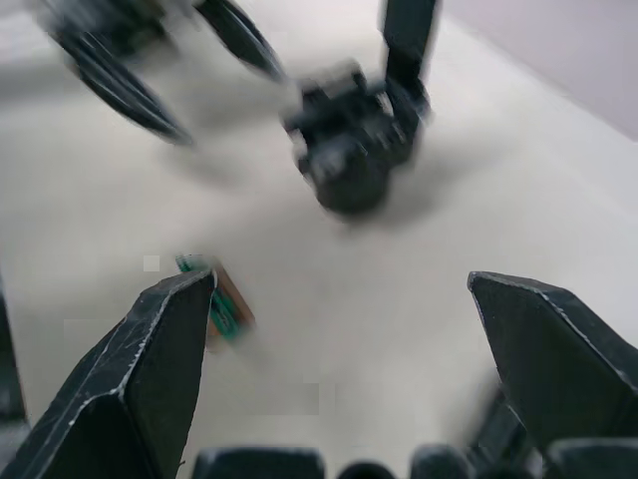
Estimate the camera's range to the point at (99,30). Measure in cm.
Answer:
19.9
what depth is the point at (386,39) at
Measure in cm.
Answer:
18.7
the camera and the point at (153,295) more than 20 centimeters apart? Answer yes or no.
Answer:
No
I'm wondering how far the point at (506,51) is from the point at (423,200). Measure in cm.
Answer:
18.2
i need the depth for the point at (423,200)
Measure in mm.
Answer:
236
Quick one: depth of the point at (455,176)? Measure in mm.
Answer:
245
